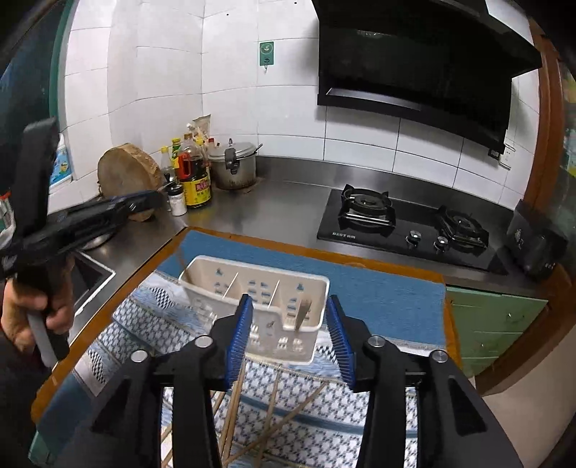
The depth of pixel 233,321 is 9 centimeters.
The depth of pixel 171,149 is 78 centimeters.
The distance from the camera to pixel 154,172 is 62 centimeters.
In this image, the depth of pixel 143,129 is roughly 66 centimeters.
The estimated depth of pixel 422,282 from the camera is 43 centimeters.
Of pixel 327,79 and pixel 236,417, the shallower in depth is pixel 236,417.
